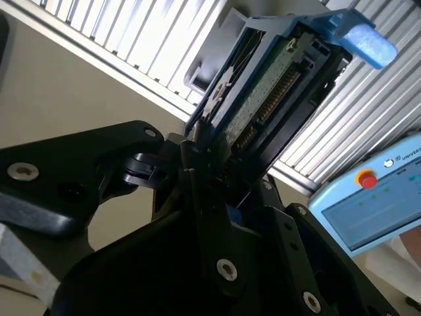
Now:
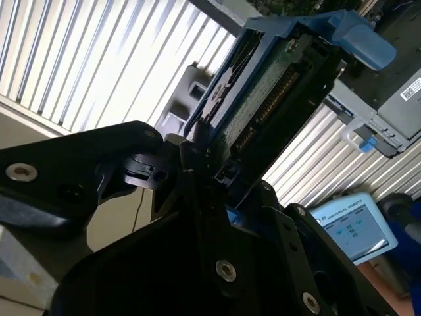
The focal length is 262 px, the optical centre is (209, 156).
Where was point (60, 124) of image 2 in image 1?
[89, 40]
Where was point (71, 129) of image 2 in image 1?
[102, 46]
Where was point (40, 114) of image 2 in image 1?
[66, 26]
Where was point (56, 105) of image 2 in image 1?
[86, 12]
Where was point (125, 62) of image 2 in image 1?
out of view
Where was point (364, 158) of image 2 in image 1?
out of view
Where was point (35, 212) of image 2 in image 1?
on the gripper
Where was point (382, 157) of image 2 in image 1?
out of view
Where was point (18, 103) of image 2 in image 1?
[40, 9]
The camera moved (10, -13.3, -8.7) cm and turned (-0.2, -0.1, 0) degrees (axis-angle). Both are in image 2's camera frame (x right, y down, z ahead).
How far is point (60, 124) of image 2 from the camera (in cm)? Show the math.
Same point in image 1: (89, 40)
Lens distortion: small
With the camera's turn undone = (89, 40) rotated by (0.2, 0.1, 0) degrees = (89, 39)
Shift in y = 39 - 124 = -85 px
Pixels from centre = 39 - 156 = -117 px
Depth = (focal length * move down - pixels from centre * move ahead) / shift = (262 * (-13.3) - (-117) * (-8.7)) / (-85) = (-3484.6 - 1017.9) / (-85) = -4502.5 / (-85) = 53.0 cm
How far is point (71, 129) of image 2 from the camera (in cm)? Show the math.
Same point in image 1: (102, 46)
Lens distortion: small
With the camera's turn undone = (102, 46) rotated by (0.2, 0.1, 0) degrees = (102, 45)
Shift in y = 45 - 129 = -84 px
Pixels from centre = 45 - 156 = -111 px
Depth = (focal length * move down - pixels from centre * move ahead) / shift = (262 * (-13.3) - (-111) * (-8.7)) / (-84) = (-3484.6 - 965.7) / (-84) = -4450.3 / (-84) = 53.0 cm
